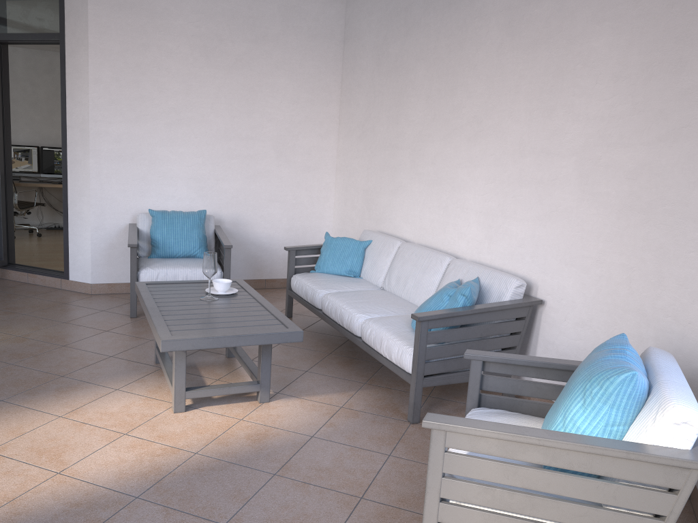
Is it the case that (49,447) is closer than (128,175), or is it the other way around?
(49,447)

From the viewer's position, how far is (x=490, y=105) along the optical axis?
3.85m

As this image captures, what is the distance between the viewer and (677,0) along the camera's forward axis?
2.66m

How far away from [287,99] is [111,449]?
390 centimetres

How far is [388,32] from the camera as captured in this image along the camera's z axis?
16.6 feet

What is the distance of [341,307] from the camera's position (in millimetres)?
4035

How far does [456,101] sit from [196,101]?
2.48 m

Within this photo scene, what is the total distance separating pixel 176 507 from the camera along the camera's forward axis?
2.34 meters

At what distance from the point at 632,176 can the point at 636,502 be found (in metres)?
1.71

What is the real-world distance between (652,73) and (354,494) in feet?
7.56

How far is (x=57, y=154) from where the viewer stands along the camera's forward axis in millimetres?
9263

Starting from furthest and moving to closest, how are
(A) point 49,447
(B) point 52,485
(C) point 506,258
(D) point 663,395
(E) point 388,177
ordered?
(E) point 388,177
(C) point 506,258
(A) point 49,447
(B) point 52,485
(D) point 663,395

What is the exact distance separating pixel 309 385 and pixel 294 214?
8.83 ft

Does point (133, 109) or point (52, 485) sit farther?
point (133, 109)

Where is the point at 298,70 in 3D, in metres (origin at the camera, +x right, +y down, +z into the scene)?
(-0.48, -1.82, 5.77)

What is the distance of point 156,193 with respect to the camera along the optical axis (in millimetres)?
5451

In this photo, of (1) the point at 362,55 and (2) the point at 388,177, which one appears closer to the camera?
(2) the point at 388,177

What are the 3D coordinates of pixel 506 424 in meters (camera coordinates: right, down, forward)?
(0.48, 0.50, 1.83)

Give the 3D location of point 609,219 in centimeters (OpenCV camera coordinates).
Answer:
(130, -21, 301)

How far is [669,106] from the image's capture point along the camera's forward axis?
2.70 meters

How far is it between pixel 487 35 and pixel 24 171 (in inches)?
306

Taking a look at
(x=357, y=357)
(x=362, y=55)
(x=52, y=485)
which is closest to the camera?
(x=52, y=485)

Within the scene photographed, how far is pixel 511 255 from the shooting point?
3685 millimetres
